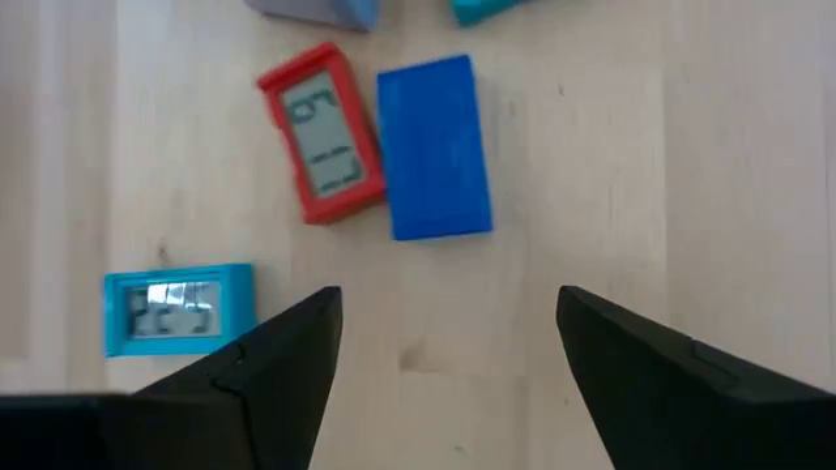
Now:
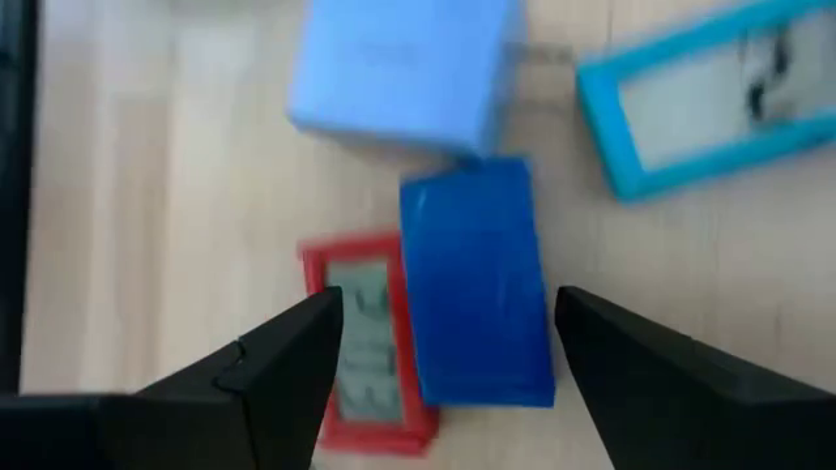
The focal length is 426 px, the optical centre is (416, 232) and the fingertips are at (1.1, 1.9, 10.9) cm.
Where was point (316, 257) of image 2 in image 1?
[272, 82]
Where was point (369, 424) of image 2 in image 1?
[336, 196]
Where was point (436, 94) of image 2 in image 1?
out of view
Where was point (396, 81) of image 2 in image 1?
out of view
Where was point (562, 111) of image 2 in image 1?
out of view
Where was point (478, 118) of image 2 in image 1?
out of view
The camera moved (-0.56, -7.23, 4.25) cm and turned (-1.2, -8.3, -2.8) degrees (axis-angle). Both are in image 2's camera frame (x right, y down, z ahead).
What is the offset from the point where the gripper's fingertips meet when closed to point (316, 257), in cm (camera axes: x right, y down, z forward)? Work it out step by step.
Same point in image 1: (272, 82)
Lens distortion: small
With the camera's turn undone = (272, 82) rotated by (1.2, 8.3, 2.8) degrees = (345, 72)
Shift in y = 72 - 257 = -185 px
Pixels from centre = 72 - 232 = -160 px
Depth = (focal length * move down - pixels from centre * move ahead) / shift = (426 * (-7.23) - (-160) * 4.25) / (-185) = (-3079.98 - (-680)) / (-185) = -2399.98 / (-185) = 13.0 cm
Right of the camera = (x - centre x) * depth / focal length = (316 - 416) * 13.0 / 426 = -3.1 cm
Down from the camera = (y - centre y) * depth / focal length = (257 - 232) * 13.0 / 426 = 0.8 cm
From the fingertips = (right, down, depth) - fingertips = (-3.1, 0.8, 13.0) - (1.1, 1.9, 10.9) = (-4.2, -1.1, 2.1) cm
Between the fingers? no
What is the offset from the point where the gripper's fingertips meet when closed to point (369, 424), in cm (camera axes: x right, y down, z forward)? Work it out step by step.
Same point in image 1: (336, 196)
Lens distortion: small
With the camera's turn undone = (336, 196) rotated by (1.2, 8.3, 2.8) degrees = (401, 185)
Shift in y = 185 - 424 = -239 px
Pixels from centre = 185 - 232 = -47 px
Depth = (focal length * move down - pixels from centre * move ahead) / shift = (426 * (-7.23) - (-47) * 4.25) / (-239) = (-3079.98 - (-199.75)) / (-239) = -2880.23 / (-239) = 12.1 cm
Right of the camera = (x - centre x) * depth / focal length = (369 - 416) * 12.1 / 426 = -1.3 cm
Down from the camera = (y - centre y) * depth / focal length = (424 - 232) * 12.1 / 426 = 5.5 cm
From the fingertips = (right, down, depth) - fingertips = (-1.3, 5.5, 12.1) - (1.1, 1.9, 10.9) = (-2.4, 3.6, 1.2) cm
Between the fingers? no
